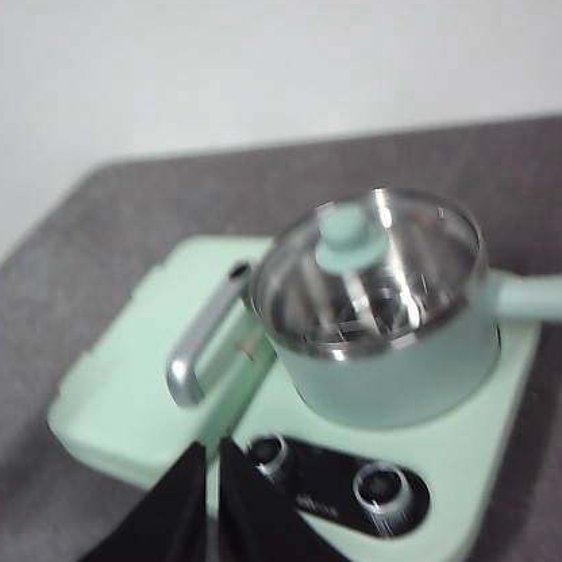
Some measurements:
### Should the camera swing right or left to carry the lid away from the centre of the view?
left

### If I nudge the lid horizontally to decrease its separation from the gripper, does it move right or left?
left

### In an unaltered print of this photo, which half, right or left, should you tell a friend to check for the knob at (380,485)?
right

